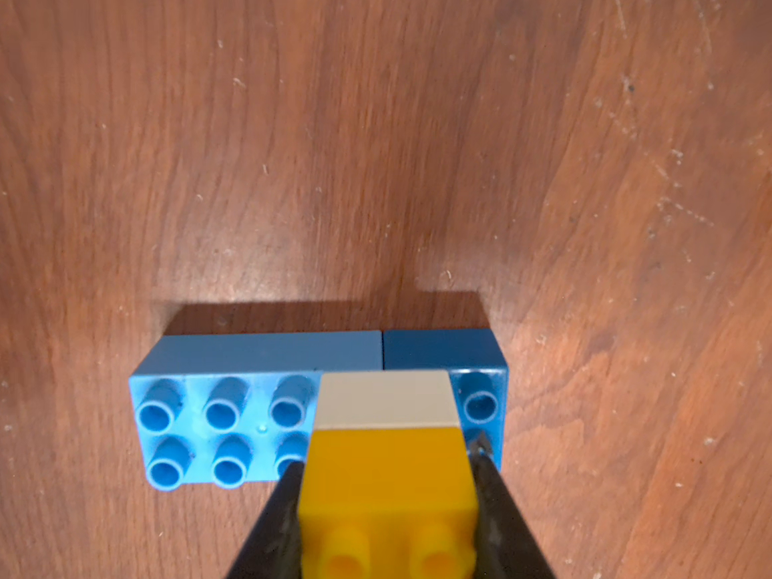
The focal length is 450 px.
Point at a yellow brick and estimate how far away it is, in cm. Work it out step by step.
Pixel: (383, 491)
Endpoints: (302, 533), (473, 533)
Span in the image = 473 - 302 = 171 px
True span ≈ 2.8 cm
Depth = focal length * true span / span in the image = 450 * 2.8 / 171 = 7.4 cm
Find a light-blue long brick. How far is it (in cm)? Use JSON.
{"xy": [220, 414], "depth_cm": 10.5}
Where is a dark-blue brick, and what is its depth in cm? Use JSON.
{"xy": [440, 347], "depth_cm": 11.7}
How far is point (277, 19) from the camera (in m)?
0.098
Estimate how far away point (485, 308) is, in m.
0.122
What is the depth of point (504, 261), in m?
0.118
